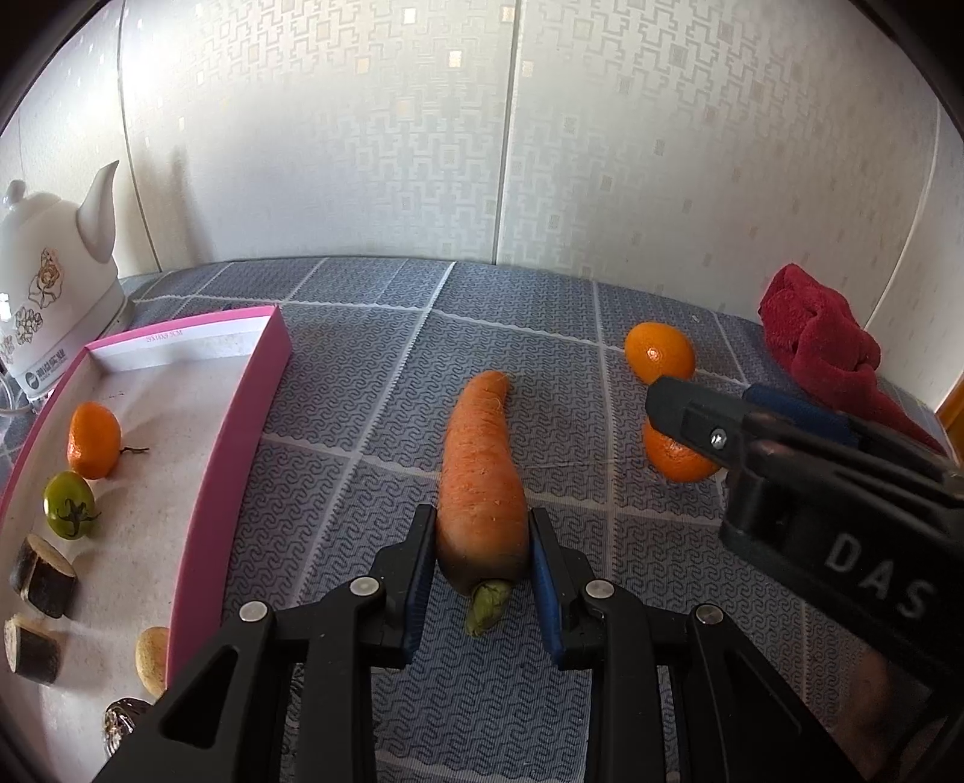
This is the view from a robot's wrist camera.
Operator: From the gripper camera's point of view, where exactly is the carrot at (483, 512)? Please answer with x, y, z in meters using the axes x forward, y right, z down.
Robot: (0.104, 0.001, 0.026)
